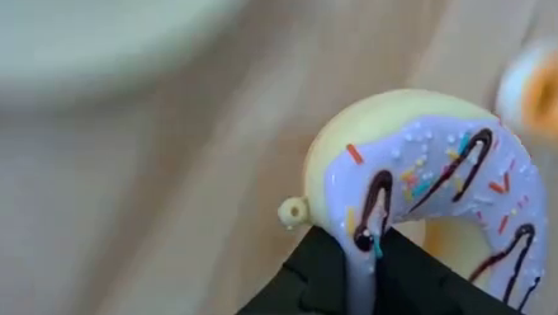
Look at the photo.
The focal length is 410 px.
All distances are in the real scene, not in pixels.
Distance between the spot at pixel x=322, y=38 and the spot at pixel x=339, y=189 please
Roughly 4.5 in.
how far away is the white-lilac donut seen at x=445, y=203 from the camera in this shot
Roughly 4.0 in.
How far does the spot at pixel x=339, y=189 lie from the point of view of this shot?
Roughly 3.5 in.
